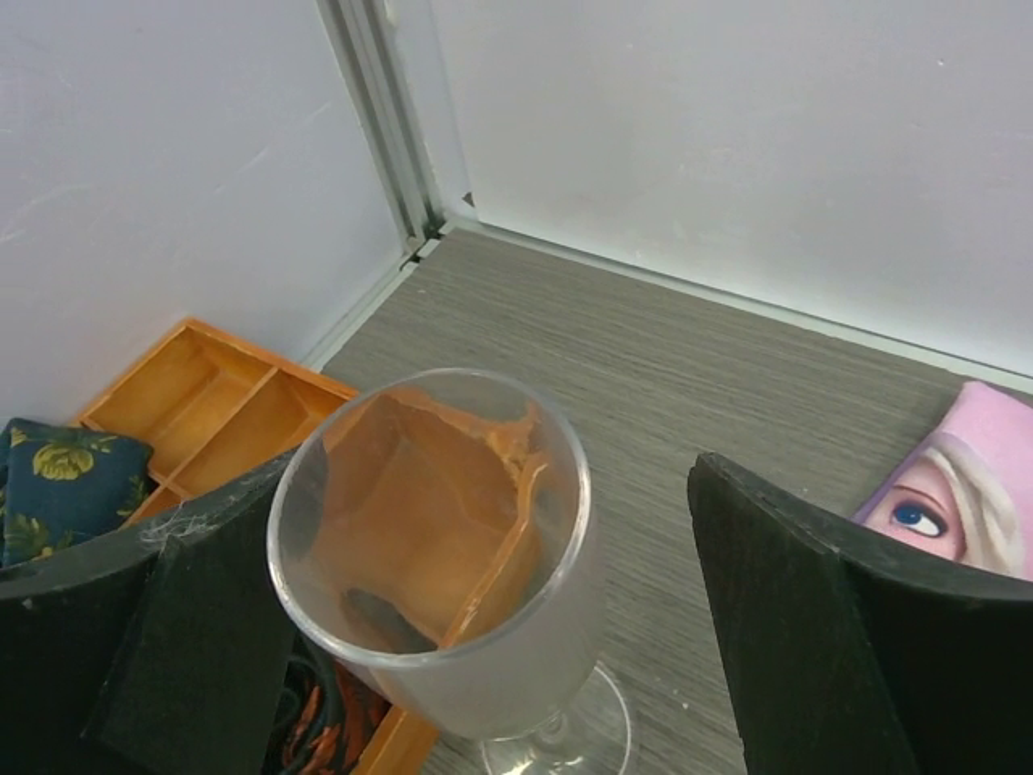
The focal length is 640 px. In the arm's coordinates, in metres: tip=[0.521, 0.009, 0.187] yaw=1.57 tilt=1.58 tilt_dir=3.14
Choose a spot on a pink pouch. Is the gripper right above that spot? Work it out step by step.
Pink pouch: at (956, 501)
Going straight down, the gripper lands at: (554, 674)
Offset right in the picture ≈ 0.180 m
Offset up in the picture ≈ 0.057 m
Picture right, in the arm's axes = (cos(yaw), sin(yaw)) = (cos(1.57), sin(1.57)) = (0.001, 1.000)
Picture up, in the arm's axes = (-sin(yaw), cos(yaw)) = (-1.000, 0.001)
Move = offset right · picture right + offset up · picture up = 0.180 · (0.001, 1.000) + 0.057 · (-1.000, 0.001) = (-0.057, 0.180) m
Goal = tip + move = (0.521, 0.009) + (-0.057, 0.180) = (0.464, 0.189) m
Length of the move = √((-0.057)² + 0.180²) = 0.189 m
Lined up (within 0.02 m)? 0.189 ≥ 0.02, so no
